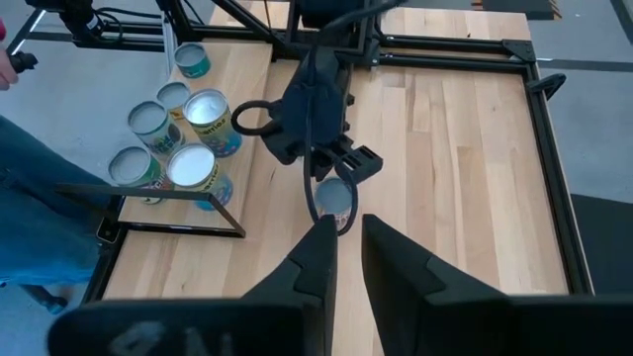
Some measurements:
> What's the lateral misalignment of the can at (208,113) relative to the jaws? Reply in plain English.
7 inches left, roughly.
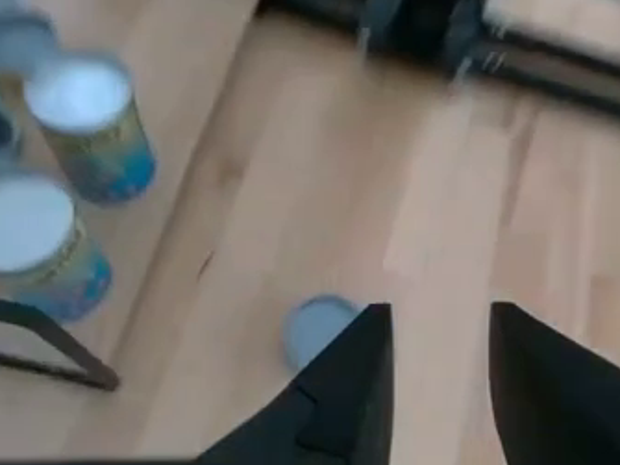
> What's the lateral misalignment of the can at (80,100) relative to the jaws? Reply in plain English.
8 inches left, roughly.
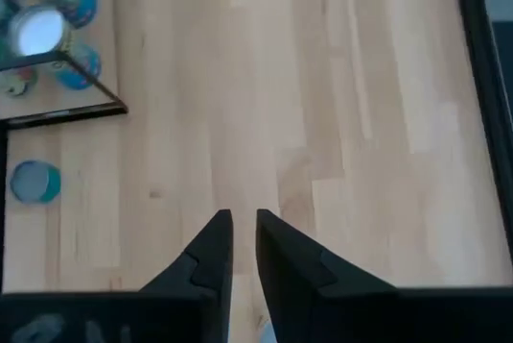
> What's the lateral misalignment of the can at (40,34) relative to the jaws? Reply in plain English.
9 inches left, roughly.
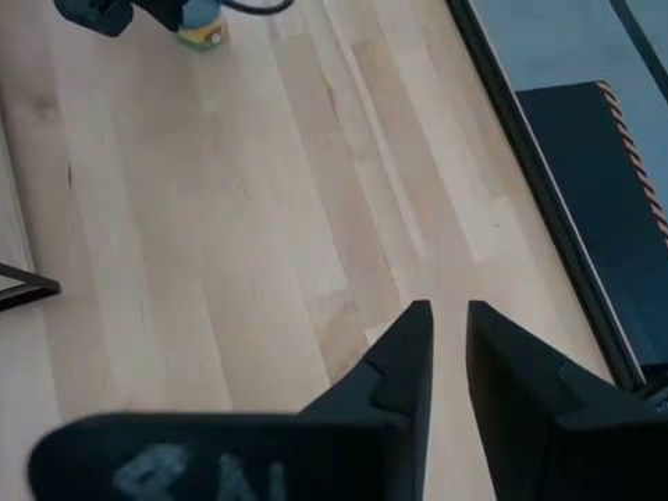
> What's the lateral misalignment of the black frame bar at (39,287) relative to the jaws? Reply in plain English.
13 inches left, roughly.
